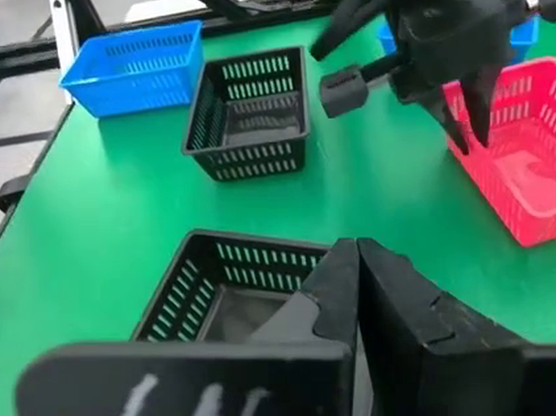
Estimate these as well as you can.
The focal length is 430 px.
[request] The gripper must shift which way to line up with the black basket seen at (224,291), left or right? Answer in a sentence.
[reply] To center on the black basket seen at (224,291), the arm must translate left.
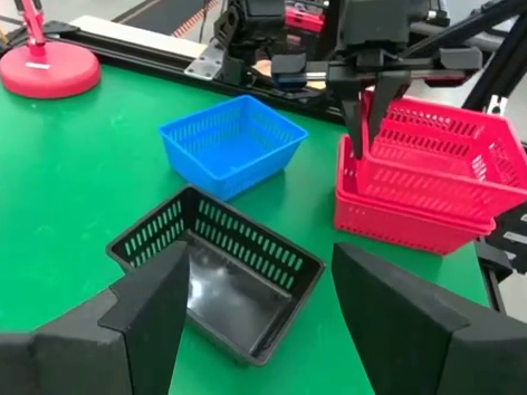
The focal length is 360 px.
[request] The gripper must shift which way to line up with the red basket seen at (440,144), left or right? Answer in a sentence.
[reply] To center on the red basket seen at (440,144), the arm must translate right.
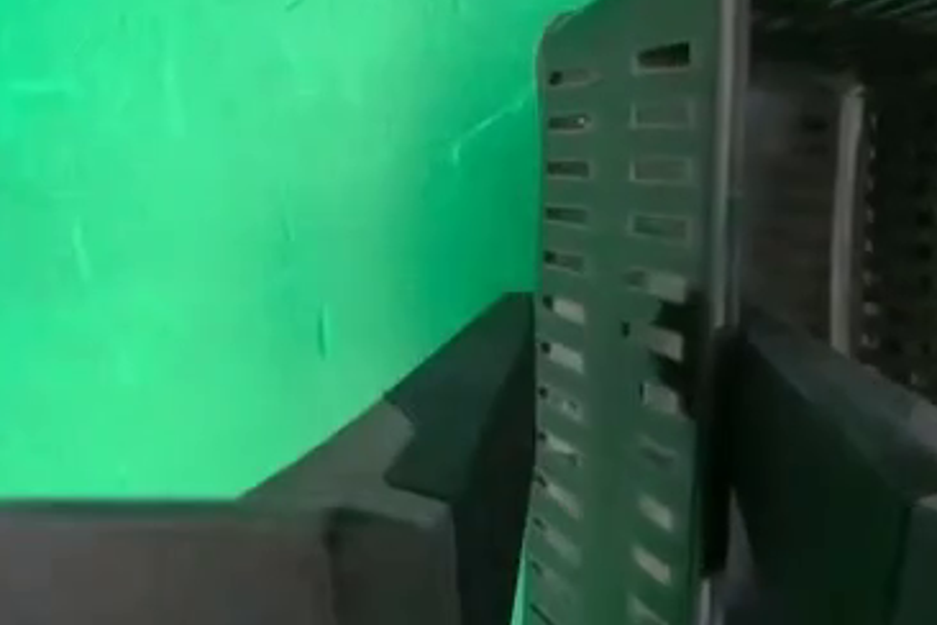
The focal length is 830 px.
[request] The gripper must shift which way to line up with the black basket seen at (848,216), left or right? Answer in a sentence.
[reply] To center on the black basket seen at (848,216), the arm must translate right.
